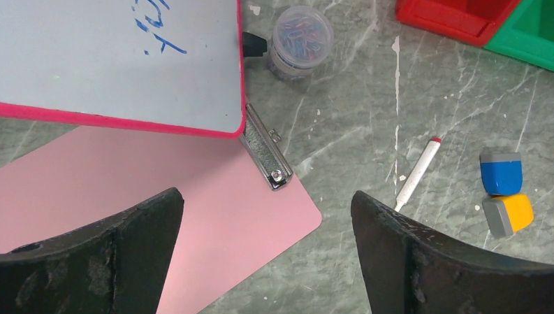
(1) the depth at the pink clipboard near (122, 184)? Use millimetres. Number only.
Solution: 298
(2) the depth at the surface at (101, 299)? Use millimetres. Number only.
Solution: 80
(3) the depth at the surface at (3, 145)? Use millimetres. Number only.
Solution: 280
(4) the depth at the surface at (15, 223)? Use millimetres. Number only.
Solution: 277
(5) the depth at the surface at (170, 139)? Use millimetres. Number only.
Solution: 310
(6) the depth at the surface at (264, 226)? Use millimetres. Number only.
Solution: 322
